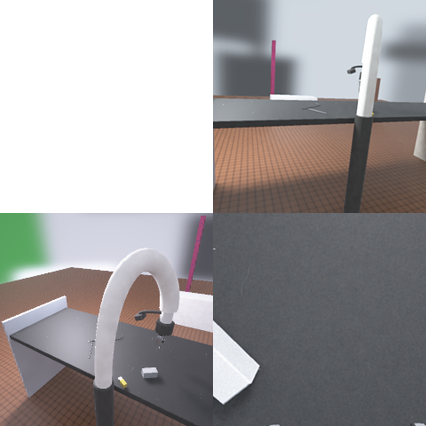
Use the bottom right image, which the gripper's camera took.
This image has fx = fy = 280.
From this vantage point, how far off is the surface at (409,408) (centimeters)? about 26.1 cm
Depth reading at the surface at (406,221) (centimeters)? about 21.2 cm
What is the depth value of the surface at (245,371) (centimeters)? about 22.4 cm
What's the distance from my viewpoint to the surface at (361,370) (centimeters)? about 25.0 cm
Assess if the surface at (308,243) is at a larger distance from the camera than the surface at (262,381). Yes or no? no
